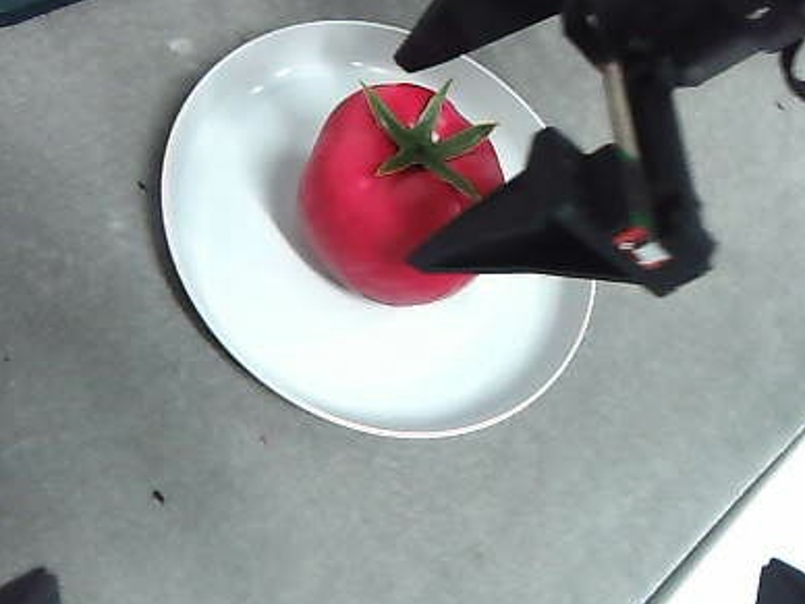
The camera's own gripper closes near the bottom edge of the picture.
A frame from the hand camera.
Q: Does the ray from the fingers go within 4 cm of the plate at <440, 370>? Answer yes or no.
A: No
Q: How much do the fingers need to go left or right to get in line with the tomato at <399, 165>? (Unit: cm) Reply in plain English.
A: I'd say 0.5 cm to the left.
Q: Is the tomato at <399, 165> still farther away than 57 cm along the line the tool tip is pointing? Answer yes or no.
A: No
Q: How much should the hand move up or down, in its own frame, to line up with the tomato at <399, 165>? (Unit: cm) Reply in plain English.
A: I'd say 2.0 cm up.
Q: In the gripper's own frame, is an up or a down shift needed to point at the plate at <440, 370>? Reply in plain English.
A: Shift down.
